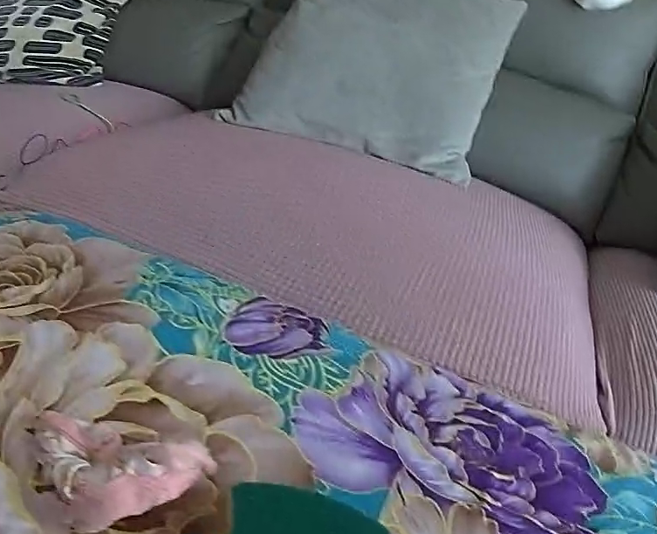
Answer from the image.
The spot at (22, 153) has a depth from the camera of 66.1 centimetres.
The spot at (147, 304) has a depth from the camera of 37.8 centimetres.
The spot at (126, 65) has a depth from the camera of 106.5 centimetres.
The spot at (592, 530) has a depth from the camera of 26.1 centimetres.
